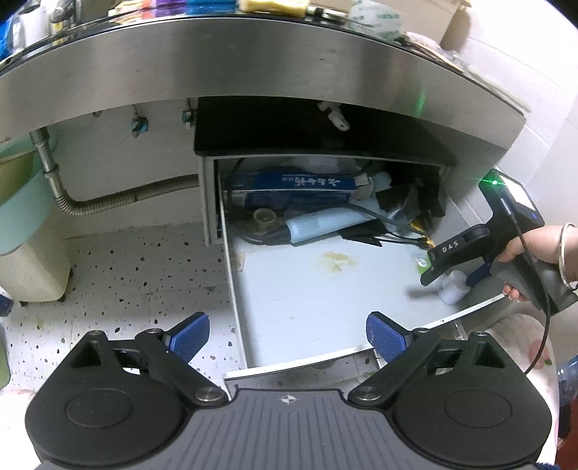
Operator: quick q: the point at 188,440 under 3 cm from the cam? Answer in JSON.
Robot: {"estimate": false}
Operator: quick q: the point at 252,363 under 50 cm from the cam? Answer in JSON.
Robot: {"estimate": true}
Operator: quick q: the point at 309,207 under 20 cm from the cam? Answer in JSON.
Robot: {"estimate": false}
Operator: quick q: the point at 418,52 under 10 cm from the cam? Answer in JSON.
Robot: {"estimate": false}
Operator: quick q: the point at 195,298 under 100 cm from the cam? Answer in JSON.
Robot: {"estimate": true}
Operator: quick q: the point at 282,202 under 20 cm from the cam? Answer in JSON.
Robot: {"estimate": false}
